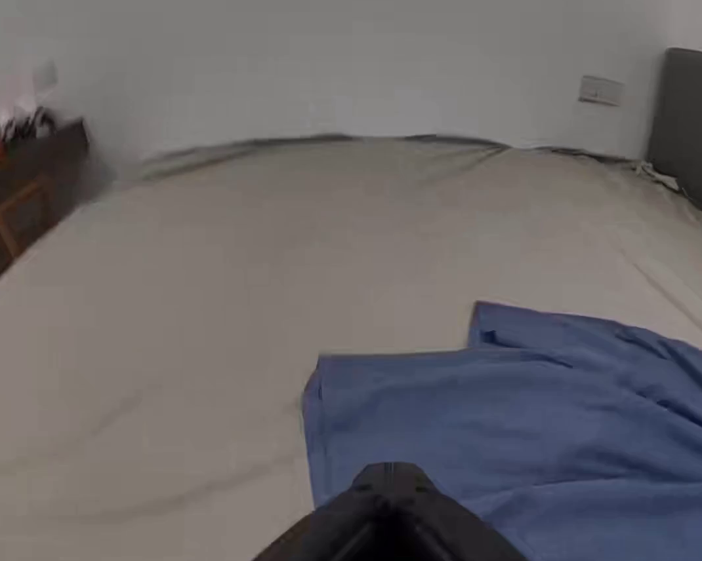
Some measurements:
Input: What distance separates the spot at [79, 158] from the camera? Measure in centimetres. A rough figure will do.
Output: 132
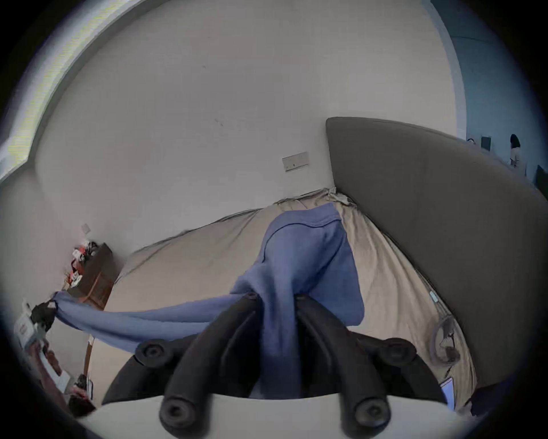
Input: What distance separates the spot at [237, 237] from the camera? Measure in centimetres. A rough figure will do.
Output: 98
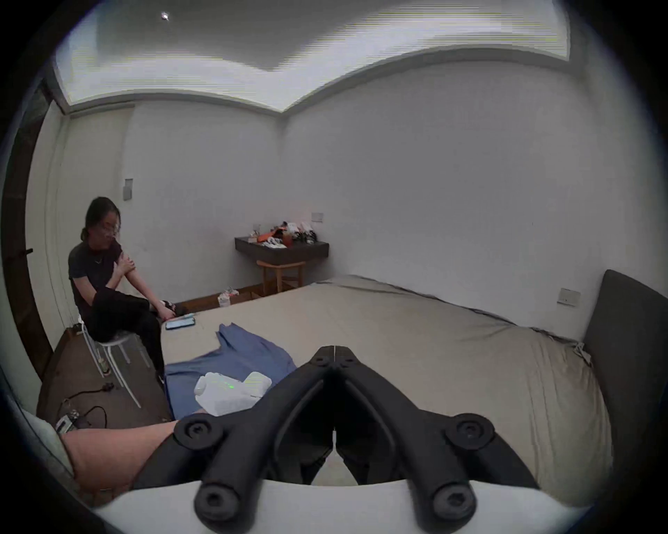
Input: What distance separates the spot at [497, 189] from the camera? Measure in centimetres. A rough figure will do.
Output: 87
